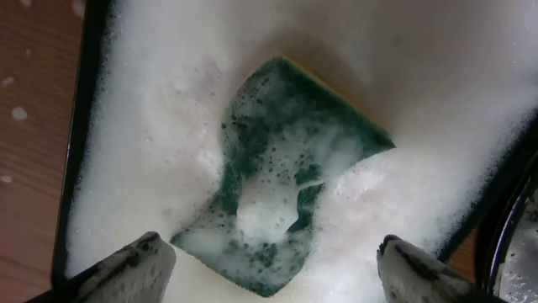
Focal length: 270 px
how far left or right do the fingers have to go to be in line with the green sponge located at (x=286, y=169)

right: 0.8 centimeters

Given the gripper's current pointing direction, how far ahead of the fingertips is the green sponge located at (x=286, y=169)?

4.9 centimeters

